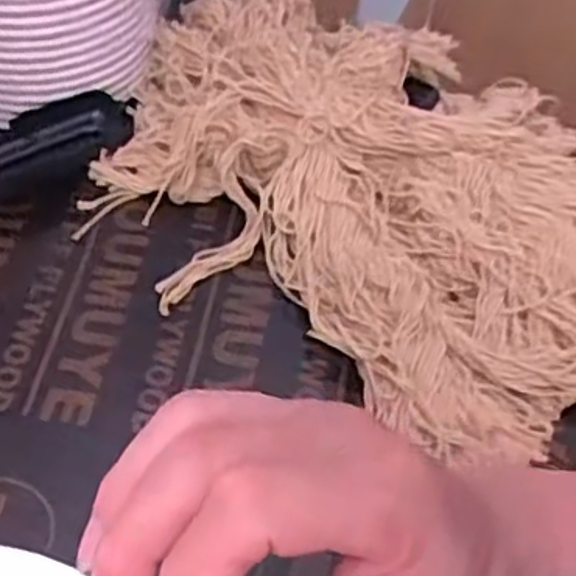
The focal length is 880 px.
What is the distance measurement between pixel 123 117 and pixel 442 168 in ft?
0.714

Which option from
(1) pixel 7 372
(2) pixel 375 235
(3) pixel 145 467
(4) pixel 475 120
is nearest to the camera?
(3) pixel 145 467

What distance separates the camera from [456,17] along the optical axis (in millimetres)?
1166

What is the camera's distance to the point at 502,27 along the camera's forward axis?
1135 millimetres

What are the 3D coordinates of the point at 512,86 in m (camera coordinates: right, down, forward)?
(0.150, -0.133, 0.654)

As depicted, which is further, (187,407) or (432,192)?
(432,192)

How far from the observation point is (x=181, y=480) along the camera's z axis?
0.242 metres

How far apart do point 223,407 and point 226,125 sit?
32.6 cm

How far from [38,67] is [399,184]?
0.831 feet

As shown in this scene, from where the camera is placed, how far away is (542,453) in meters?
0.461

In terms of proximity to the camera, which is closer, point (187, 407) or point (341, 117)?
point (187, 407)

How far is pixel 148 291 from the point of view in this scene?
52.4 cm

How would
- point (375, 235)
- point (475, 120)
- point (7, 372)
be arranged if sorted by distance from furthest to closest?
point (475, 120), point (375, 235), point (7, 372)

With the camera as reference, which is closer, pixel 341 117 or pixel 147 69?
pixel 341 117

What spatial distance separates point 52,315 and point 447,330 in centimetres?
22.3

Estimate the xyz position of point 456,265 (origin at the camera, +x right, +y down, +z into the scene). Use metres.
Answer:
(0.094, -0.011, 0.519)

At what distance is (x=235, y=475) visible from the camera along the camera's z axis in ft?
0.772

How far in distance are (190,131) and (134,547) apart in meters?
0.369

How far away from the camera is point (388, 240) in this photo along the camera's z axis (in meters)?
0.529

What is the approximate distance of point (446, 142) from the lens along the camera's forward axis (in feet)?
1.821

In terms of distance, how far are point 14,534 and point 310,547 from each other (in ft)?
0.763

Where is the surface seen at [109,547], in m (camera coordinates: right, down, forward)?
(-0.051, 0.074, 0.241)

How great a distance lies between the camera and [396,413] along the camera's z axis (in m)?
0.460
